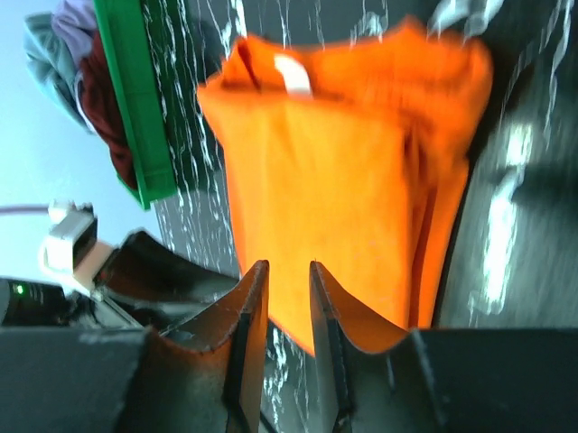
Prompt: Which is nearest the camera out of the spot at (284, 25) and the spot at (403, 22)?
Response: The spot at (403, 22)

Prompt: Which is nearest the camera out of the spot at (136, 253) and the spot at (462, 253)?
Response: The spot at (462, 253)

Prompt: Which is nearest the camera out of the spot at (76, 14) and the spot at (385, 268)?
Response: The spot at (385, 268)

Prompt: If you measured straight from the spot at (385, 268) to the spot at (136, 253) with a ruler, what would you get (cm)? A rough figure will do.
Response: Approximately 27 centimetres

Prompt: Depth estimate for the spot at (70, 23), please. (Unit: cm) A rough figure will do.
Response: Approximately 50 centimetres

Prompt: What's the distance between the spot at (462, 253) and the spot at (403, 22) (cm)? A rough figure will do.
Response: Approximately 12 centimetres

